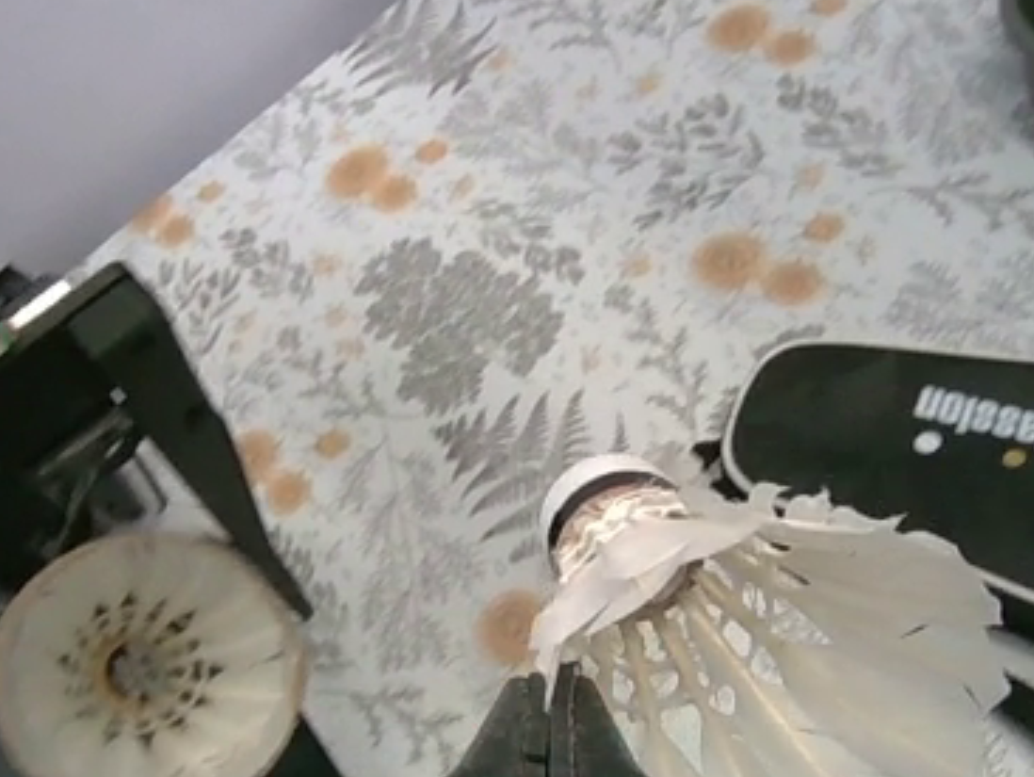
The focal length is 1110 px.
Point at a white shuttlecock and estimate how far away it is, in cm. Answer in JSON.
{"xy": [798, 668], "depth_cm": 17.2}
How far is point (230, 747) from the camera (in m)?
0.256
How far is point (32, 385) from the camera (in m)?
0.284
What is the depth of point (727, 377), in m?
0.587
